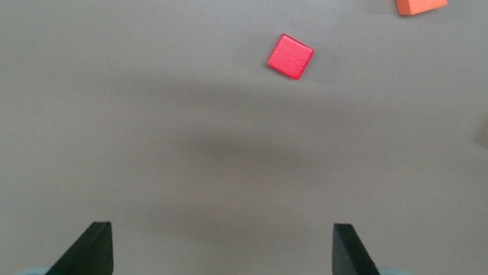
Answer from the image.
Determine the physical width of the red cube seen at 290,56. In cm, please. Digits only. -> 5.1
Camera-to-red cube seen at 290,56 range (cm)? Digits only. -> 53.0
